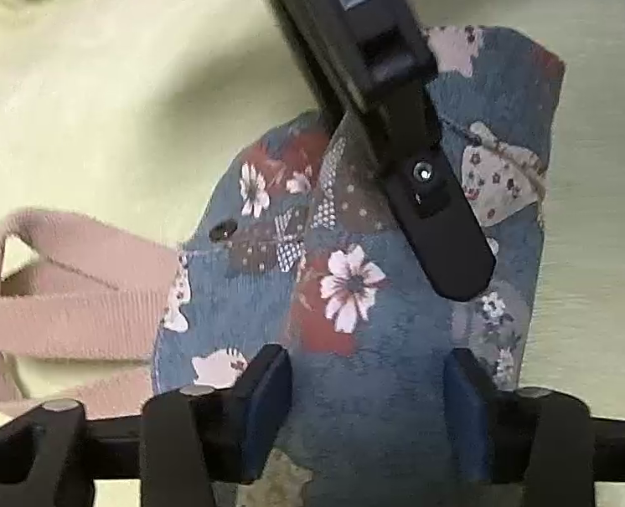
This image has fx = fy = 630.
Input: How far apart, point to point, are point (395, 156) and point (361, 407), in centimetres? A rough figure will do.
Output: 6
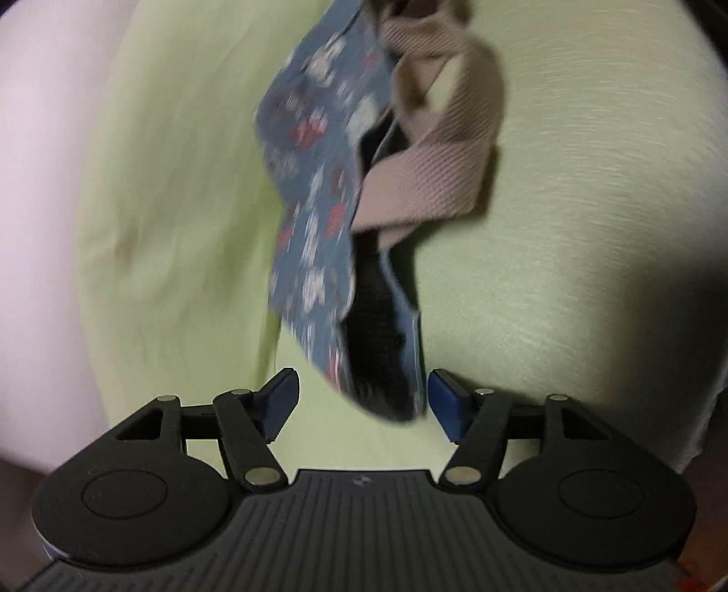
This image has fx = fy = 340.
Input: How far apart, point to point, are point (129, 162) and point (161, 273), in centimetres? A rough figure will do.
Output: 23
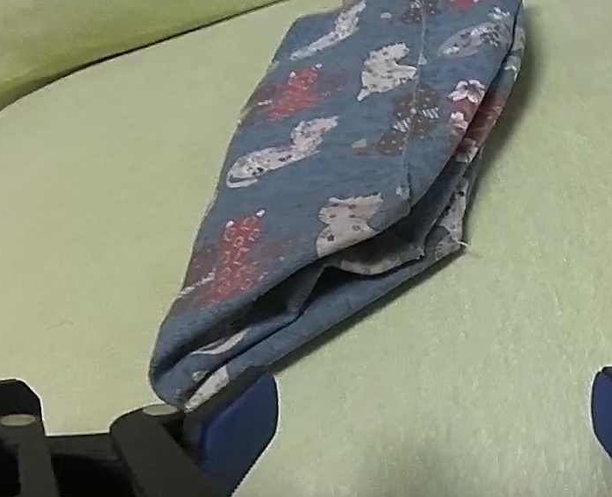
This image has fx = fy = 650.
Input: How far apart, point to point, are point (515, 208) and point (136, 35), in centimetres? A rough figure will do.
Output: 51
